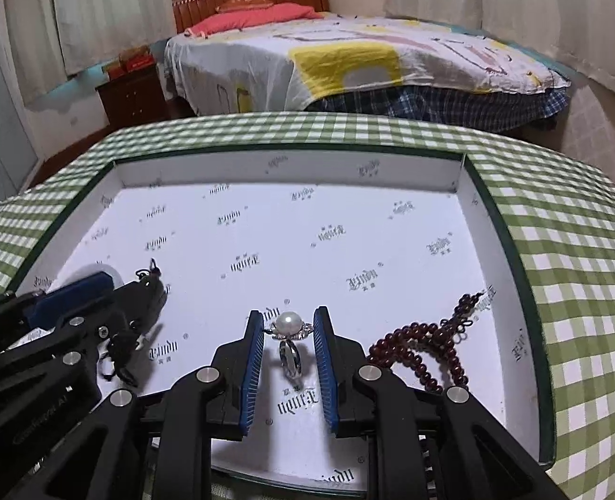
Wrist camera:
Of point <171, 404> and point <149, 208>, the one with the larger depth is point <149, 208>.
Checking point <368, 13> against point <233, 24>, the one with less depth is point <233, 24>.
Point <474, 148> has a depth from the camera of 30 cm.
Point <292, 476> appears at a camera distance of 9 cm.
